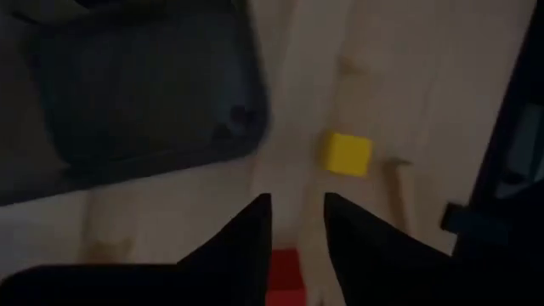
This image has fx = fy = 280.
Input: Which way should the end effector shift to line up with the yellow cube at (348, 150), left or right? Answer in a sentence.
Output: To grasp the yellow cube at (348, 150), the jaws have to slide right.
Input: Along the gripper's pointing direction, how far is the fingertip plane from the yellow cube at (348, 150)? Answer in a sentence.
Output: Measured along the approach axis, the fingertips are short of the yellow cube at (348, 150) by 10.9 cm.
